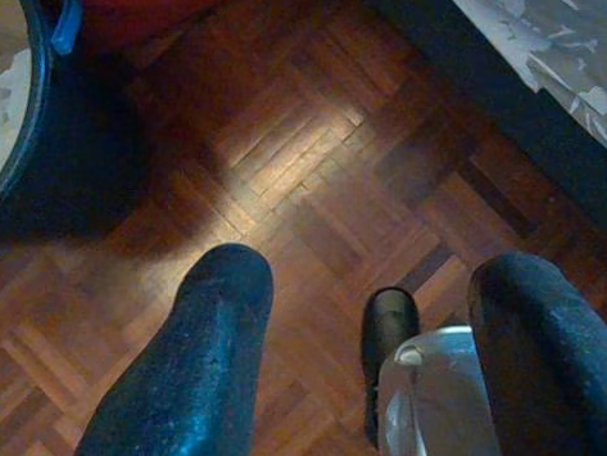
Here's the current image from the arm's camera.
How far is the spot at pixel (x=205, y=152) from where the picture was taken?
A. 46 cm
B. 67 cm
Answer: B.
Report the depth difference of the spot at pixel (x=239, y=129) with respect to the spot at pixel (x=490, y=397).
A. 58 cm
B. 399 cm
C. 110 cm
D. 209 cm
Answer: A.
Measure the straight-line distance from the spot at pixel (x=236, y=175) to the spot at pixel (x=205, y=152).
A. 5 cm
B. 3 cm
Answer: A.
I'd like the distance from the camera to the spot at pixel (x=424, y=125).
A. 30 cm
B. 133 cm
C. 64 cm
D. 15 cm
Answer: C.
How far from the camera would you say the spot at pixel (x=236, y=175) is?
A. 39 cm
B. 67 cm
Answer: B.
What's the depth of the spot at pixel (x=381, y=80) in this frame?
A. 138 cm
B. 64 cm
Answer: B.
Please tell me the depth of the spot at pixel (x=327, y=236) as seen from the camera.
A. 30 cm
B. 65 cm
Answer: B.
